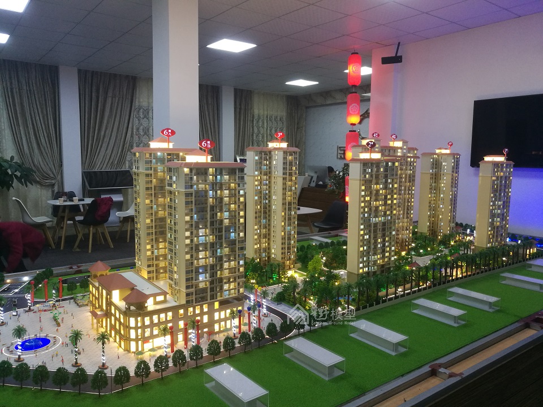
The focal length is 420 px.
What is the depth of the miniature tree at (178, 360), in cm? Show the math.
Edges: (179, 349), (179, 372)
Physical span ≈ 9.8 cm
Apparent span = 372 − 349 = 23 px
Distance from the camera = focal length × physical span ÷ apparent span = 420 × 9.8 ÷ 23 = 179.0 cm
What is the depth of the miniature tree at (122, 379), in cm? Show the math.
Edges: (121, 365), (121, 391)
Physical span ≈ 9.8 cm
Apparent span = 391 − 365 = 26 px
Distance from the camera = focal length × physical span ÷ apparent span = 420 × 9.8 ÷ 26 = 158.3 cm
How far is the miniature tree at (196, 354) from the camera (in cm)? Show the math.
Edges: (196, 344), (196, 366)
Physical span ≈ 10.0 cm
Apparent span = 366 − 344 = 22 px
Distance from the camera = focal length × physical span ÷ apparent span = 420 × 10.0 ÷ 22 = 190.9 cm
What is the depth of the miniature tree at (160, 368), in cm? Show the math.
Edges: (162, 354), (162, 378)
Physical span ≈ 9.7 cm
Apparent span = 378 − 354 = 24 px
Distance from the camera = focal length × physical span ÷ apparent span = 420 × 9.7 ÷ 24 = 169.7 cm
